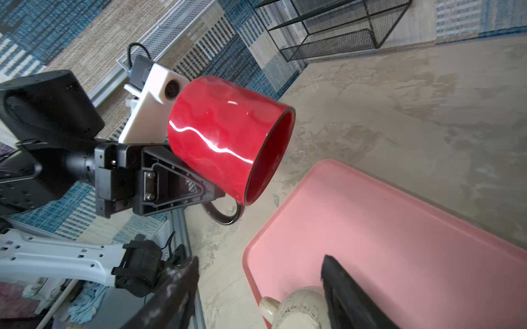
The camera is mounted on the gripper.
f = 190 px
1. Along the direction of approach, how far does the pink tray at (442,274) lie ahead of the tips? In centimetres, please.
6.5
2. Determine the vertical component, in the gripper camera image, of the pink tray at (442,274)'s offset from the gripper's pointing line. In centimetres, please. Use signs: + is up.
-10.7
